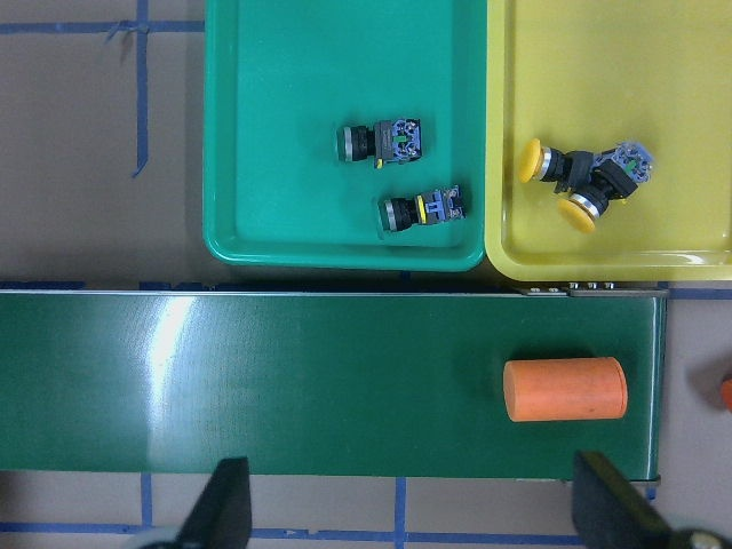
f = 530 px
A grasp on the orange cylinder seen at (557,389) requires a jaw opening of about 4.5cm.
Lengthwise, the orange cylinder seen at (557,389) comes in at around 9.1cm.
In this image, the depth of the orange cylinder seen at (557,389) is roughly 40.4cm.
